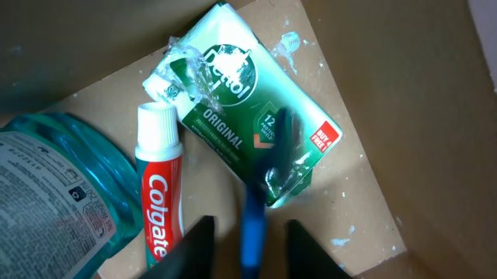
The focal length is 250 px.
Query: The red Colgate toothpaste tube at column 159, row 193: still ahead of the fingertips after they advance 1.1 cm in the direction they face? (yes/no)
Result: yes
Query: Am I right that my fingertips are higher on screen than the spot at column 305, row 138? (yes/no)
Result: no
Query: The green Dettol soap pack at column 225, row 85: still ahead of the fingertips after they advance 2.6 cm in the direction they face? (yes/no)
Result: yes
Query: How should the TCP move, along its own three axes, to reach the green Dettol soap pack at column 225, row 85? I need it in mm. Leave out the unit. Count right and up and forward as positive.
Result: (-10, 44, 43)
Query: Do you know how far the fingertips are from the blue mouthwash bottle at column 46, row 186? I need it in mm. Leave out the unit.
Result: 73
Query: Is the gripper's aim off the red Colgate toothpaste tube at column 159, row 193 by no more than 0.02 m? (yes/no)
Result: no
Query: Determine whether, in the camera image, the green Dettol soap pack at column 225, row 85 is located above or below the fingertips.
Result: above
